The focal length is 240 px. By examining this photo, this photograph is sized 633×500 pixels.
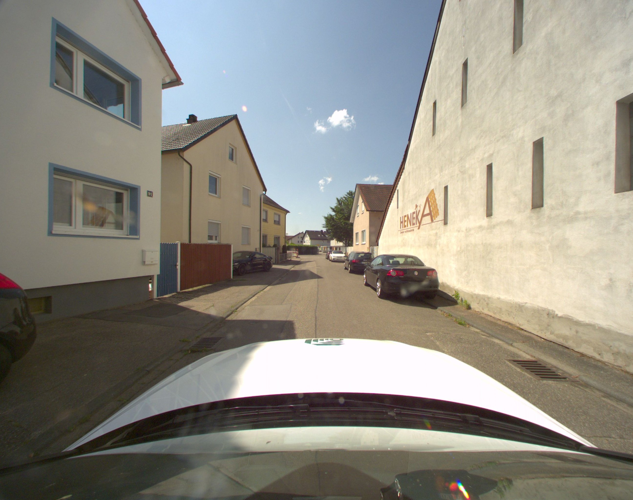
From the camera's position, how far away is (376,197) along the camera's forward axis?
23288 millimetres

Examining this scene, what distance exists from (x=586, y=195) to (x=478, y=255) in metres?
2.62

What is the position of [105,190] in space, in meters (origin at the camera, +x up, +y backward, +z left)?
(1.45, -5.93, 5.40)

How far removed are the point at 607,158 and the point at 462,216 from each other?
3369 mm

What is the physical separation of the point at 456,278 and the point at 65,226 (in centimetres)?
976

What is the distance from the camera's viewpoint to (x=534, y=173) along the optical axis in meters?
4.50

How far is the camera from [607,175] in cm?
329

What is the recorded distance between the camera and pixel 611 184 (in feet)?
10.8

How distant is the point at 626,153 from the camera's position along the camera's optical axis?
3130mm

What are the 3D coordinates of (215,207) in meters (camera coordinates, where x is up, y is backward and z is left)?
(2.51, -14.67, 6.51)

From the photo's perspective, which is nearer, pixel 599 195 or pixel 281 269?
pixel 599 195

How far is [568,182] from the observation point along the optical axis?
379 centimetres

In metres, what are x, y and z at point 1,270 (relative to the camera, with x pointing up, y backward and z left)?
(-0.24, -2.62, 3.53)

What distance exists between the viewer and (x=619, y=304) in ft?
10.3

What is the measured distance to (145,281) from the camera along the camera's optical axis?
663cm

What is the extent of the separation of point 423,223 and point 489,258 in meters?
4.02

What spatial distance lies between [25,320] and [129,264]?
152 inches

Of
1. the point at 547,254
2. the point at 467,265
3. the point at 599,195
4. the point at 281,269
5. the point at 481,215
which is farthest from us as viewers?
the point at 281,269

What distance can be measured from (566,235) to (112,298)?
9.41 meters

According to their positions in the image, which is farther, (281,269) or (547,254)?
(281,269)

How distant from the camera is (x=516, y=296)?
4.79 metres

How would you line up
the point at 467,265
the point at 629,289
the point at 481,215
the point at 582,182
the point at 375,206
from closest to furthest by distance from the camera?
the point at 629,289, the point at 582,182, the point at 481,215, the point at 467,265, the point at 375,206

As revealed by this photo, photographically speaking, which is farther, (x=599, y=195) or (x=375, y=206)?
(x=375, y=206)
